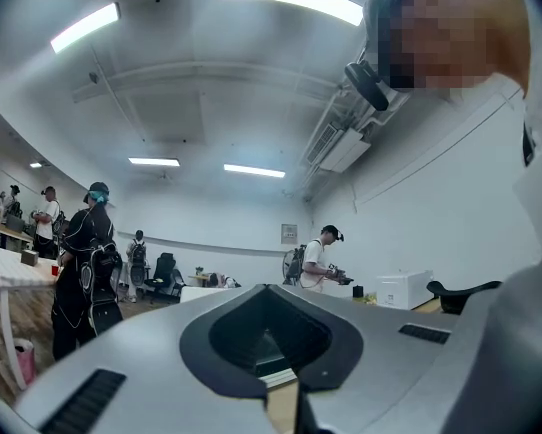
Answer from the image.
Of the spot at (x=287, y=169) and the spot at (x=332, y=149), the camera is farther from the spot at (x=287, y=169).
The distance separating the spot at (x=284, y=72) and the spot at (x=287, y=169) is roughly 2.33 m.
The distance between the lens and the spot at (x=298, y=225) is 4.47 m.
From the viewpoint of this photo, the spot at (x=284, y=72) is 1.53 m away.
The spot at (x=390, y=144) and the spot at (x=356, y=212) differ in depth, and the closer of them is the spot at (x=390, y=144).
